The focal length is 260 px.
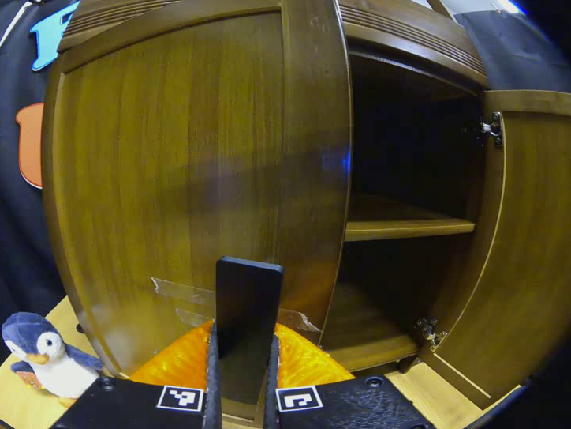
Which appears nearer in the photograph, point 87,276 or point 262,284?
point 262,284

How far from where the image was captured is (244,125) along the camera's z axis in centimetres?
12.4

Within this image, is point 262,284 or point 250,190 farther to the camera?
point 250,190

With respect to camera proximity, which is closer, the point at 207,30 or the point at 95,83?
the point at 207,30

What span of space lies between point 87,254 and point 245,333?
18.2cm

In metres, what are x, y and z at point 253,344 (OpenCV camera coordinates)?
(-0.014, 0.075, 0.112)

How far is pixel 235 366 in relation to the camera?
0.392 ft

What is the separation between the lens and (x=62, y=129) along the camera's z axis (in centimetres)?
14.7

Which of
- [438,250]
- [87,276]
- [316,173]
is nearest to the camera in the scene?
[316,173]

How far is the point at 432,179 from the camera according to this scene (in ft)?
1.21

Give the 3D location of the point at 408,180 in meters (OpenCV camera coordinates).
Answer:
(0.234, -0.070, 0.432)

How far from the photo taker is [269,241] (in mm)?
142

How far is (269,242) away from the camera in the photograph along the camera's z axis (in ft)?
0.47

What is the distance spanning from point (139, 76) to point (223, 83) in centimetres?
6.9

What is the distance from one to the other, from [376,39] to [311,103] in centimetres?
17.6

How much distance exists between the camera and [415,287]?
1.379 ft

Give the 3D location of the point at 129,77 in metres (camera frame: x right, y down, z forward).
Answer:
(-0.105, -0.112, 0.128)

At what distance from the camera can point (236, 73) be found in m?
0.12

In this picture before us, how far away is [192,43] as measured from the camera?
11.5 cm

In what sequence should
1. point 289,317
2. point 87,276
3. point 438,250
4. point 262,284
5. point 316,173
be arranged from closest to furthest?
point 262,284
point 316,173
point 289,317
point 87,276
point 438,250

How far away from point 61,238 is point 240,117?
8.57 inches

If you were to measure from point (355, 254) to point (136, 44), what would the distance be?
655 mm

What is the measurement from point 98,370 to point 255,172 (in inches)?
18.30
